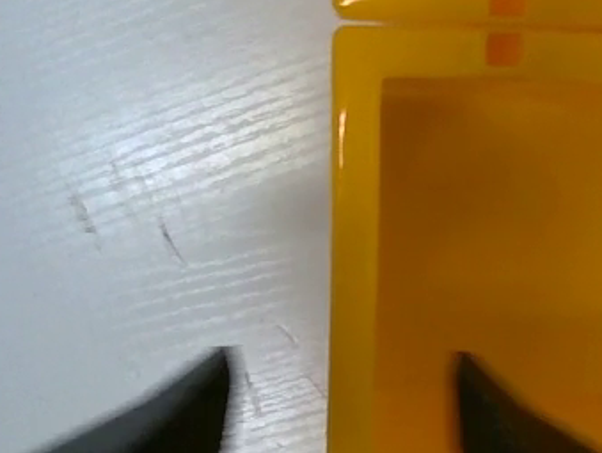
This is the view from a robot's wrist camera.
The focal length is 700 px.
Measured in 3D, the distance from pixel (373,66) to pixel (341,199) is 27 millimeters.
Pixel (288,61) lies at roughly 219 millimeters from the camera.
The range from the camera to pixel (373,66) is 139 millimeters.
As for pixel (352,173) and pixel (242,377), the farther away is pixel (242,377).
